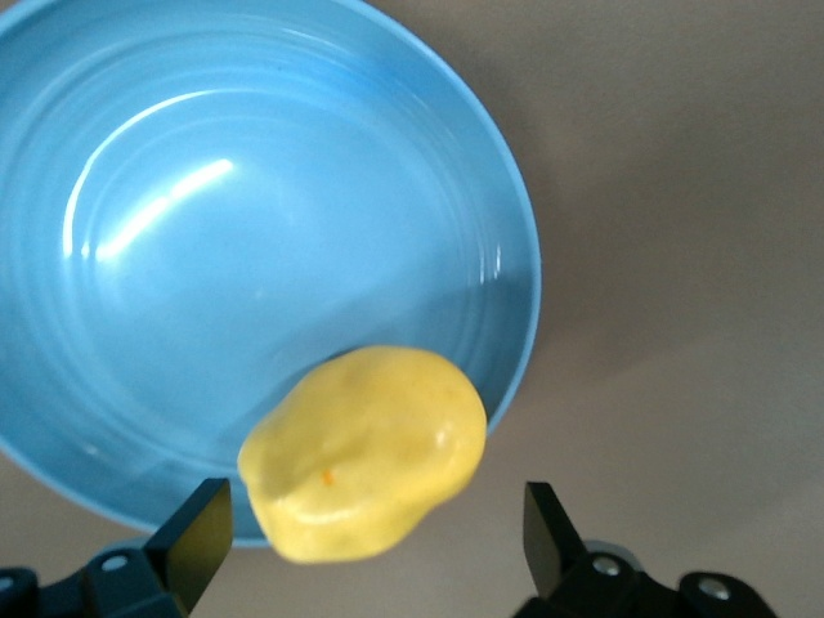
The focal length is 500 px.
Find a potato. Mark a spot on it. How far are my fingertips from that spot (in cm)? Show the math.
Where the fingertips would meet: pixel (382, 492), depth ≈ 16.4 cm
Potato: pixel (368, 449), depth ≈ 16.1 cm
Ahead = object depth − fingertip depth = 16.1 − 16.4 = -0.3 cm
Right of the fingertips ≈ -0.4 cm
Down from the fingertips ≈ -1.5 cm
Distance = √(ahead² + right² + down²) = √((-0.3)² + (-0.4)² + (-1.5)²) = 1.6 cm
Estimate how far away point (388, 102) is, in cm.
16.4
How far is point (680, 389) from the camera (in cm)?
22.2
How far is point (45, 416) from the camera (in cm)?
18.4
